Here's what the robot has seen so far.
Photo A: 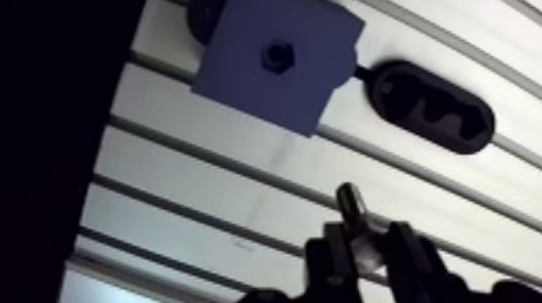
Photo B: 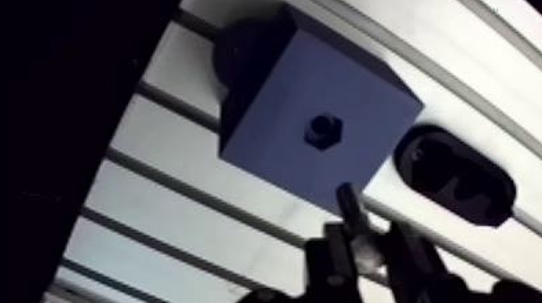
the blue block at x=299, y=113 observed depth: 250 millimeters
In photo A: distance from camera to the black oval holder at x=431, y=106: 343 millimeters
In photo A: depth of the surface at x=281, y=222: 408 millimeters
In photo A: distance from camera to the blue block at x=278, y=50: 294 millimeters
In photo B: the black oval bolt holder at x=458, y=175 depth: 316 millimeters
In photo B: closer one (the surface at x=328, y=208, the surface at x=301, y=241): The surface at x=328, y=208
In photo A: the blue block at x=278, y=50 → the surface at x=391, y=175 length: 153 millimeters
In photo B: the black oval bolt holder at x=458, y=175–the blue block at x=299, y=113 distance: 127 millimeters
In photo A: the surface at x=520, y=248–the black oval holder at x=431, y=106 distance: 183 millimeters
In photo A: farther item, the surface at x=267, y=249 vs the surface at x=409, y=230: The surface at x=267, y=249
